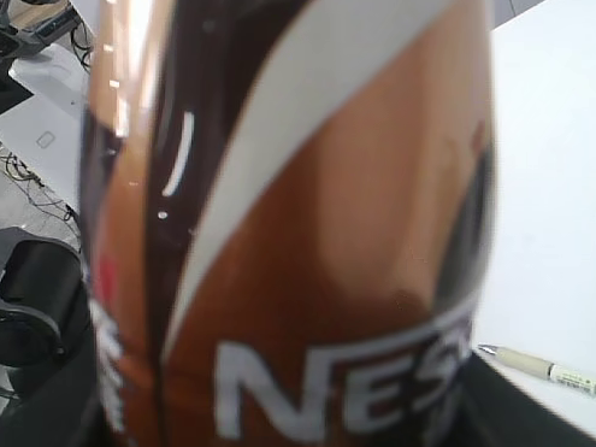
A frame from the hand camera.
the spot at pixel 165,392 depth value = 69 millimeters
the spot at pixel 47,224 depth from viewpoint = 2536 millimeters
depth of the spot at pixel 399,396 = 72 millimeters
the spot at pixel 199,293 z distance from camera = 63 millimeters
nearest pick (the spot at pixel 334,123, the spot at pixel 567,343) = the spot at pixel 334,123
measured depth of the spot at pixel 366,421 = 71 millimeters
